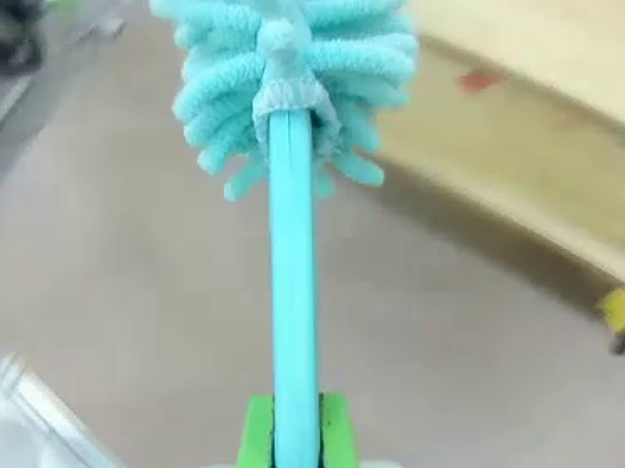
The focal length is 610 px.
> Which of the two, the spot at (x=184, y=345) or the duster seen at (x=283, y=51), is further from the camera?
The spot at (x=184, y=345)
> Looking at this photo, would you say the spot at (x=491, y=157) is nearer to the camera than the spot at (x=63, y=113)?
Yes
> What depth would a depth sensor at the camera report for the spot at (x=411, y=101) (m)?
About 0.523 metres
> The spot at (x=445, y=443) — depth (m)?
About 0.559 metres
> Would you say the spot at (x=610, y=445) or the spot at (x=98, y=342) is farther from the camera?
The spot at (x=98, y=342)
